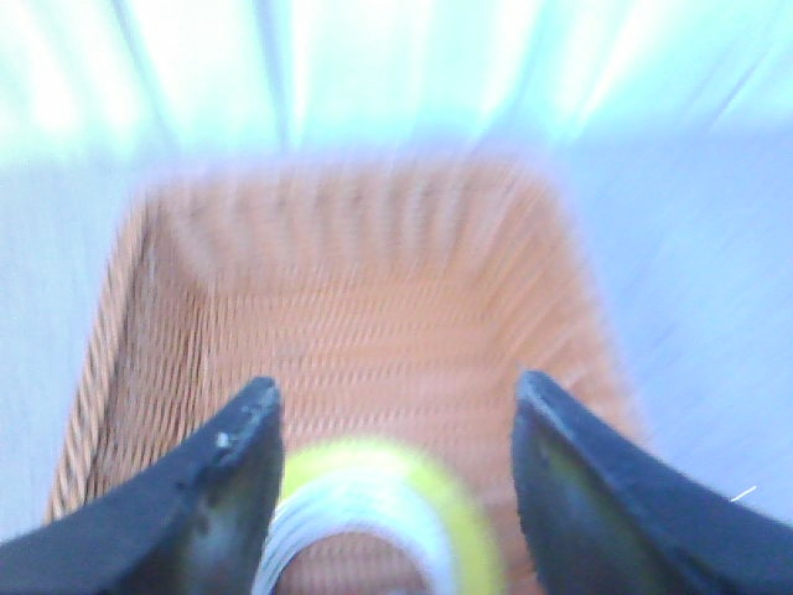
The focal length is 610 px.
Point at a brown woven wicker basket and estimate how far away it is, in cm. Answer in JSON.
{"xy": [394, 291], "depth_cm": 36.7}
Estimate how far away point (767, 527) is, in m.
0.06
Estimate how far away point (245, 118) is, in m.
0.45
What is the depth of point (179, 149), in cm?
45.4
